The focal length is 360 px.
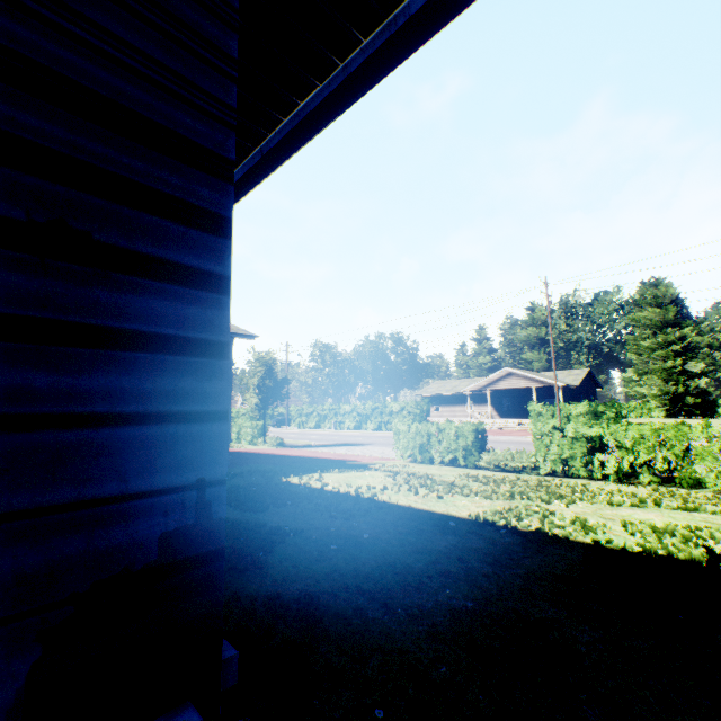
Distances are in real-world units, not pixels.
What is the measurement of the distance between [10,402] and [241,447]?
23.5m

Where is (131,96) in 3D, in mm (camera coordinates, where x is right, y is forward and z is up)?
(-742, 1167, 855)

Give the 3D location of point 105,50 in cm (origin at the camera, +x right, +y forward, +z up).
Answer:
(-80, 113, 97)

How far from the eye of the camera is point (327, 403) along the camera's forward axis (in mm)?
46219

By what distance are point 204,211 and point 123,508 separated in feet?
3.30

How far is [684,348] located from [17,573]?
88848mm

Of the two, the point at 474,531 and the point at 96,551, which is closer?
the point at 96,551

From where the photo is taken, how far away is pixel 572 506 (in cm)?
627

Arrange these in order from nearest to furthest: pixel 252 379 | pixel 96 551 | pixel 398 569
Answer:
pixel 96 551, pixel 398 569, pixel 252 379

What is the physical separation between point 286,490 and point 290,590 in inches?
174

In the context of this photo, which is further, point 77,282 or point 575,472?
point 575,472

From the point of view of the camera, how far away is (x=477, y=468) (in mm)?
14602

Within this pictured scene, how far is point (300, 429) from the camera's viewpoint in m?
46.8

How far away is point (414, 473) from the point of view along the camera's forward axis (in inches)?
359

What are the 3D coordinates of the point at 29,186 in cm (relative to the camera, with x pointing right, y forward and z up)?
(-88, 96, 46)

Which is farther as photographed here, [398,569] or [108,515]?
[398,569]

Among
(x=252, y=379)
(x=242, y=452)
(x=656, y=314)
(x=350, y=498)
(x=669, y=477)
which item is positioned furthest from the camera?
(x=656, y=314)

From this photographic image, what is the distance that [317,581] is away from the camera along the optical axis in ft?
11.5

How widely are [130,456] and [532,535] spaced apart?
4999 mm

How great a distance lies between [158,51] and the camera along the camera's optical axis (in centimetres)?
125

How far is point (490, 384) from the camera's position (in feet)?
135

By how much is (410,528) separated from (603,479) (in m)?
10.1

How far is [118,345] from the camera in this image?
1.06 meters
